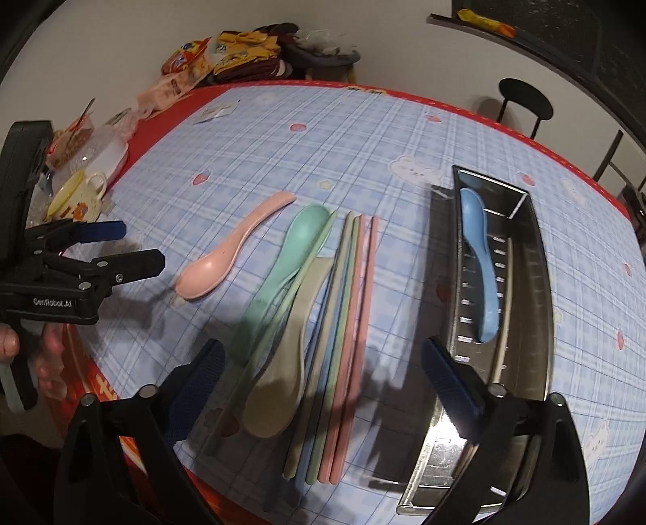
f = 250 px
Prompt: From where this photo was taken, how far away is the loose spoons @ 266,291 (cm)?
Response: In camera coordinates, the loose spoons @ 266,291 has a depth of 18.7 cm.

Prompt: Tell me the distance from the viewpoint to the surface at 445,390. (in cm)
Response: The surface at 445,390 lies at roughly 8.3 cm from the camera.

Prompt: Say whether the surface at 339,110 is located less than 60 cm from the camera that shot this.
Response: yes

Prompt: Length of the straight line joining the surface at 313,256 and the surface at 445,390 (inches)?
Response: The actual distance between the surface at 313,256 and the surface at 445,390 is close to 5.7 in.

